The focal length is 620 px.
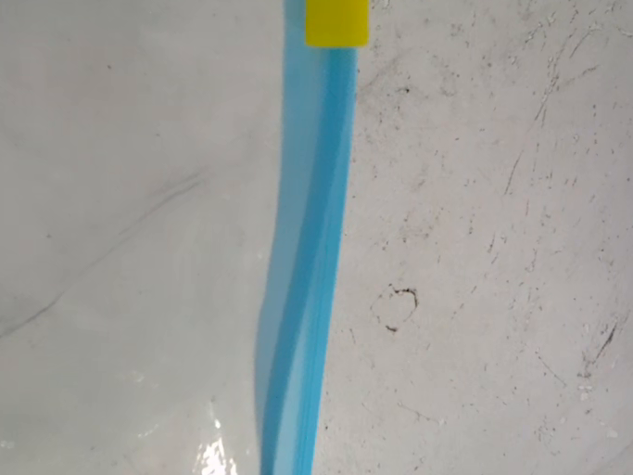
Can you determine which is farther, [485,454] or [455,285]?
[485,454]

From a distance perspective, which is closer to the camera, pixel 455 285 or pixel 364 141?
pixel 364 141

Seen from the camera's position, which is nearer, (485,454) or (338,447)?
(338,447)

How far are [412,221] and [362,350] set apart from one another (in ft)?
0.188

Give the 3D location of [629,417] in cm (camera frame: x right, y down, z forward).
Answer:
(17.7, 9.4, 38.3)

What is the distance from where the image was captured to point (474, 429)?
32.3cm

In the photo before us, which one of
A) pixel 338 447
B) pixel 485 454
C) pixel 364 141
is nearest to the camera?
pixel 364 141

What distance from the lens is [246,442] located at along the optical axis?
0.857ft

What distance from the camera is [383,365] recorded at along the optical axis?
0.289 meters

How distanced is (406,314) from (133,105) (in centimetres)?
15.0

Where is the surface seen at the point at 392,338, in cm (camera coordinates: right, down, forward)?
(3.3, 4.1, 28.9)

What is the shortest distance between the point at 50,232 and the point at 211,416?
0.307 ft

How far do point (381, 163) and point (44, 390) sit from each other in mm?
155

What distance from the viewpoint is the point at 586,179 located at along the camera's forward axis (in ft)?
1.093

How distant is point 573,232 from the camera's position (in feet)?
1.098

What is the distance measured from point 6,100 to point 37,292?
61mm

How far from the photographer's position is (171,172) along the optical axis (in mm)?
226

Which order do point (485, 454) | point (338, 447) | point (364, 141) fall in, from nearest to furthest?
point (364, 141), point (338, 447), point (485, 454)

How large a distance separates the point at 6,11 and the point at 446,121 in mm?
184

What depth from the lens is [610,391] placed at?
1.215 feet

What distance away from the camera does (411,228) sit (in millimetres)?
284

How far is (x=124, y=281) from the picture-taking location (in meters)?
0.224

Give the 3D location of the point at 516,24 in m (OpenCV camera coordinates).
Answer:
(0.092, -0.094, 0.293)
